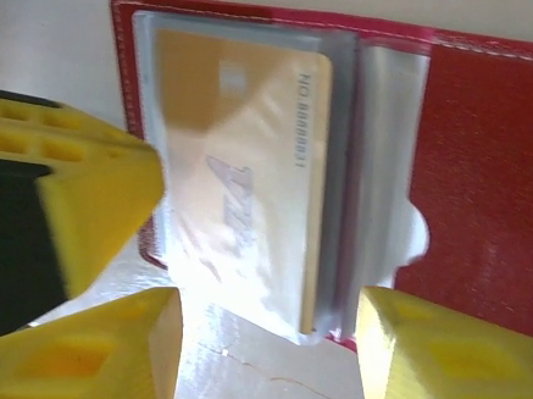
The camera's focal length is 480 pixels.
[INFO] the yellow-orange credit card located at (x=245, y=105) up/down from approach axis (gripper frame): 0.9 inches up
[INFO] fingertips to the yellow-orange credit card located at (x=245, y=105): 2.1 inches
